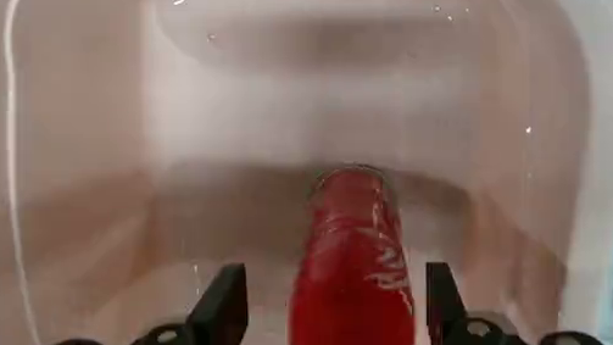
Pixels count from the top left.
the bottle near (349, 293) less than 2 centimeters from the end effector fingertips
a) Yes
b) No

b)

